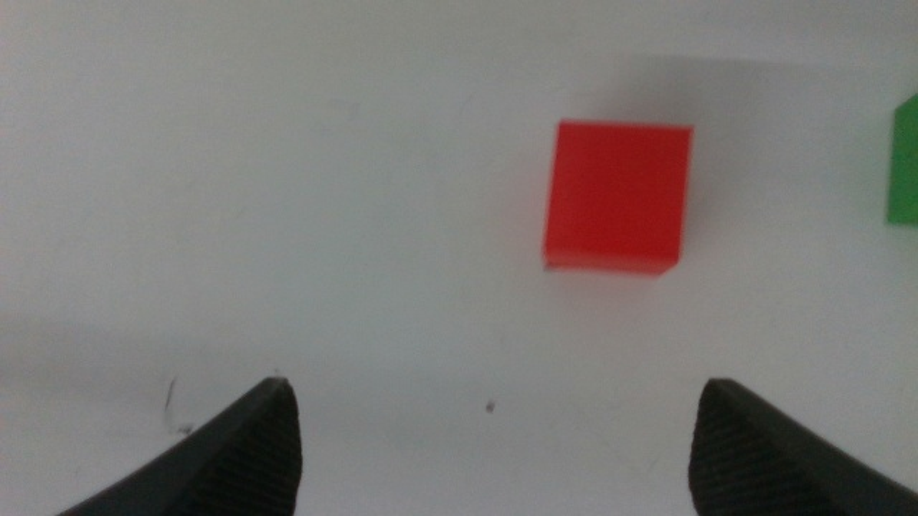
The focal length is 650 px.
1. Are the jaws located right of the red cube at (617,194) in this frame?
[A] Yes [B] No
B
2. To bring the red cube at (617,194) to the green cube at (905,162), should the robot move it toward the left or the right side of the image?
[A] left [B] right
B
